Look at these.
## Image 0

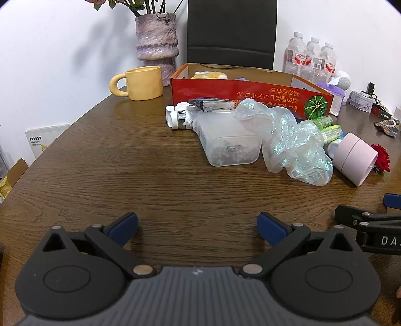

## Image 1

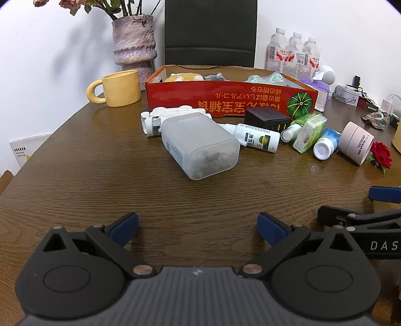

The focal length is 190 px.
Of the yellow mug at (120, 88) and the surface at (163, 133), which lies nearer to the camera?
the surface at (163, 133)
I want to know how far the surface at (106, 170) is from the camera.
about 21.6 cm
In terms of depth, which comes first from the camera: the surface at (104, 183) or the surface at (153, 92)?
the surface at (104, 183)
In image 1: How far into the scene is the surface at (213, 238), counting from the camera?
about 14.6 cm
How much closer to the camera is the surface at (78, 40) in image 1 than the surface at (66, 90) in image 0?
17.3 cm
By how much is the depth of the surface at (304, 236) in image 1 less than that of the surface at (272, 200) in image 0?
10.1 cm
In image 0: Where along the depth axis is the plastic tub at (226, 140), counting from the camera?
about 20.0 cm
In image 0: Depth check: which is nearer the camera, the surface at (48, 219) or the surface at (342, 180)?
the surface at (48, 219)
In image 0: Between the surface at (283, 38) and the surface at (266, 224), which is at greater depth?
the surface at (283, 38)
